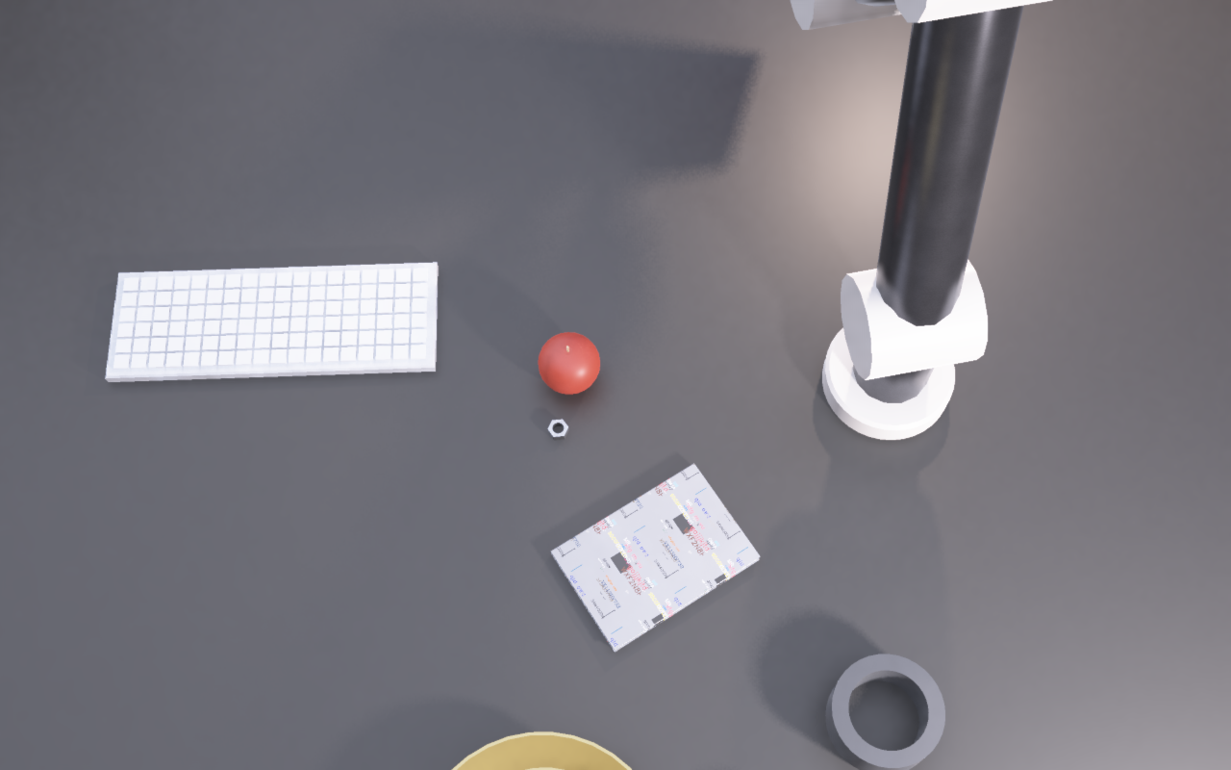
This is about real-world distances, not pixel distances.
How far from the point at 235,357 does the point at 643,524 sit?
1.587 feet

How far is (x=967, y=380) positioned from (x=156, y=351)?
0.89 metres

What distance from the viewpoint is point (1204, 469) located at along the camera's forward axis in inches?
57.76

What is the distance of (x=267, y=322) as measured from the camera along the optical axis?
153.0cm

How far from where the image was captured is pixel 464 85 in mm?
1676

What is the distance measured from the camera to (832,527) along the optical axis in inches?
56.91

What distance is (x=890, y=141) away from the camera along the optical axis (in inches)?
64.45

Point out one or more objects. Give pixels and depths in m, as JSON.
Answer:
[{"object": "book", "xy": [654, 556], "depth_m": 1.423}, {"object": "keyboard", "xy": [274, 322], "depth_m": 1.530}]

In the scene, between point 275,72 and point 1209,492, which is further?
point 275,72

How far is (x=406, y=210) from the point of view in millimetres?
1606

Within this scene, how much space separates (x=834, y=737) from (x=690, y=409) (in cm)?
37.6

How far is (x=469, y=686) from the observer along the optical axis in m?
1.38

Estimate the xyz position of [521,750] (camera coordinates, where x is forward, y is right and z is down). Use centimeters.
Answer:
(132.9, -9.0, 34.9)

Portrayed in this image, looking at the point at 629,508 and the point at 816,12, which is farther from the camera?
the point at 629,508

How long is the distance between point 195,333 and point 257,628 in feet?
1.11

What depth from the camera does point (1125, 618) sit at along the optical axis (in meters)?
1.40

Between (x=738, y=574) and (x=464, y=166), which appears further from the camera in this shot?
(x=464, y=166)

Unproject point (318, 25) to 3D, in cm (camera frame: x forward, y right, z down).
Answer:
(171.4, -36.6, -44.3)
